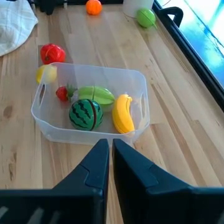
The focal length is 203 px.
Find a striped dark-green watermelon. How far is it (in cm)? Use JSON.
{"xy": [86, 114], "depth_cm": 38.3}
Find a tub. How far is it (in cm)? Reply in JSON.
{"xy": [143, 84], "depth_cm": 41.0}
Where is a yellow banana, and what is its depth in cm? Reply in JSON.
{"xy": [122, 113], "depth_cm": 39.0}
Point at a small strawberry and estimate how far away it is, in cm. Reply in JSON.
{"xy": [63, 93], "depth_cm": 43.6}
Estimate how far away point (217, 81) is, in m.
0.507
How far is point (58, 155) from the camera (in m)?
0.371
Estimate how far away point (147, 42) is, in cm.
62.5
